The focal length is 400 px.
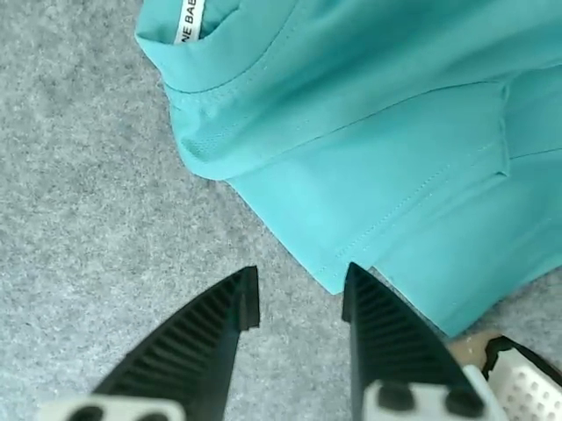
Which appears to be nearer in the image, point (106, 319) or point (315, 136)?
point (315, 136)

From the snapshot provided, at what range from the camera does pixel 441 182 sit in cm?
20.5

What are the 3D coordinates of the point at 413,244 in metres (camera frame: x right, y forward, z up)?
(0.073, 0.217, -0.018)

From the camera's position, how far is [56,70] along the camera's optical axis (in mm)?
192

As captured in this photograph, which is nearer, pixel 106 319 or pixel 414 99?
pixel 414 99

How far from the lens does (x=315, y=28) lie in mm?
177

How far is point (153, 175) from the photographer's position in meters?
0.209

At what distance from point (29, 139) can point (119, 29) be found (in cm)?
7.5

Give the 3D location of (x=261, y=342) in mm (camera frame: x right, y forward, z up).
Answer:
(-11, 244, -80)

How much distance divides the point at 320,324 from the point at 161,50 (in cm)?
17.0

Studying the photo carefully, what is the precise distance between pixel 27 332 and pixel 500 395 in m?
0.289

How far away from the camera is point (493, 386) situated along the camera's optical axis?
239mm

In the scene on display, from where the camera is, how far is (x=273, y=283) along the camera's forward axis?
229mm

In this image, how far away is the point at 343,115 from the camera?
0.194 m

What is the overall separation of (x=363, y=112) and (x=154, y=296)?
0.516ft

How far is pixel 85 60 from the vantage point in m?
0.190

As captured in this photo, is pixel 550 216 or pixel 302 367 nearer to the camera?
pixel 550 216

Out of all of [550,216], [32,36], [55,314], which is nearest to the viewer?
[32,36]

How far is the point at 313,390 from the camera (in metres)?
0.256

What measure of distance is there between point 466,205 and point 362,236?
0.185 ft

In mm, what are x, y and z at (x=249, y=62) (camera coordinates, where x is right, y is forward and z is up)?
(-14, 183, 69)

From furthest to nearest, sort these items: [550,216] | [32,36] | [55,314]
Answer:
1. [55,314]
2. [550,216]
3. [32,36]
